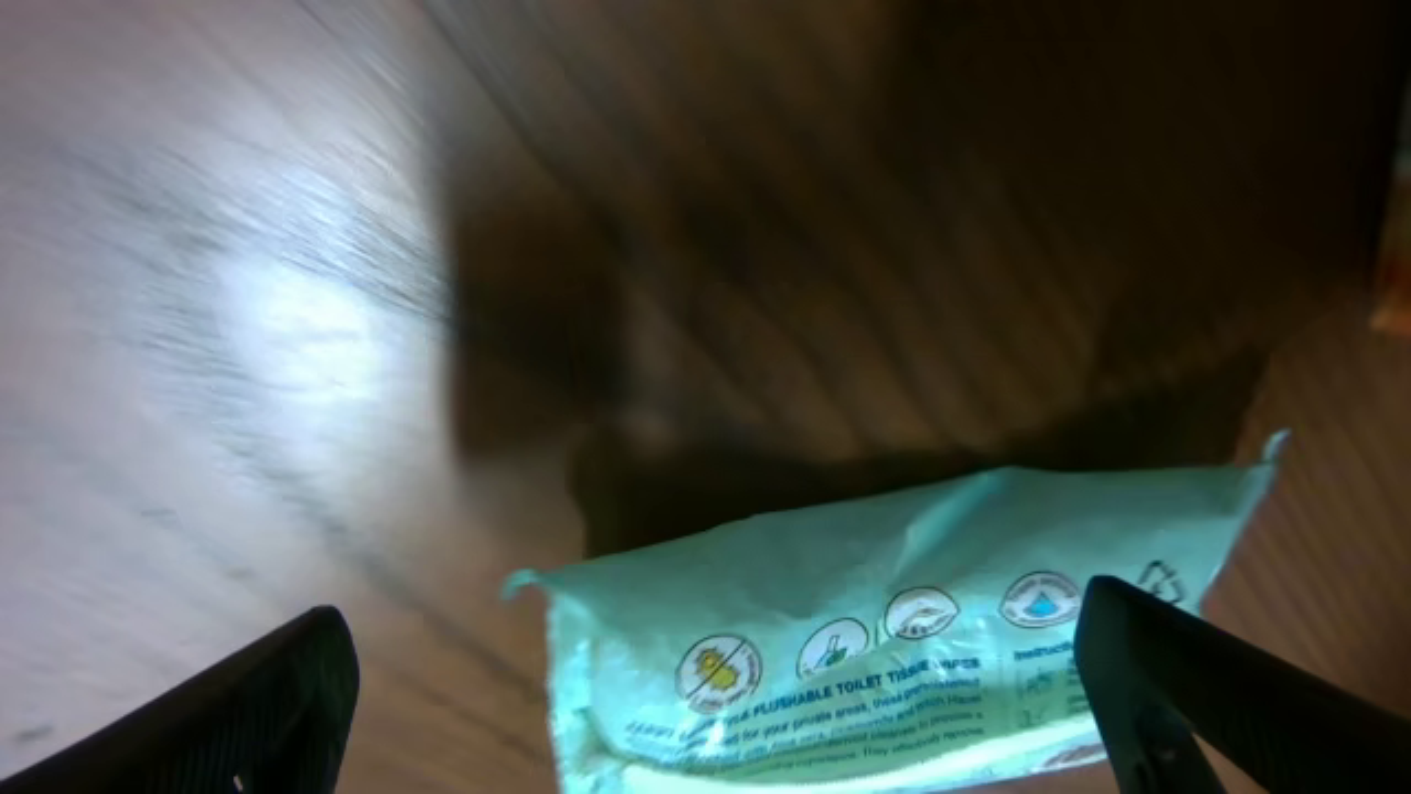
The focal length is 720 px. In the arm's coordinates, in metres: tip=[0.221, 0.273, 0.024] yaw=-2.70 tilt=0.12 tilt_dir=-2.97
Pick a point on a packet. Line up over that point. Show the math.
Packet: pixel (821, 649)
Spot straight below the gripper: (685, 571)
Error right in the picture: about 0.021 m
Error up in the picture: about -0.012 m
Picture right, in the arm's axes = (cos(yaw), sin(yaw)) = (cos(-2.70), sin(-2.70)) = (-0.904, -0.427)
Picture up, in the arm's axes = (-sin(yaw), cos(yaw)) = (0.427, -0.904)
Move = error right * picture right + error up * picture up = 0.021 * (-0.904, -0.427) + (-0.012) * (0.427, -0.904) = (-0.024, 0.002) m
New position = tip + move = (0.221, 0.273) + (-0.024, 0.002) = (0.197, 0.275) m
Distance to move = sqrt((-0.024)^2 + 0.002^2) = 0.024 m
Lined up before moving (within 0.02 m)? 0.024 >= 0.02, so no
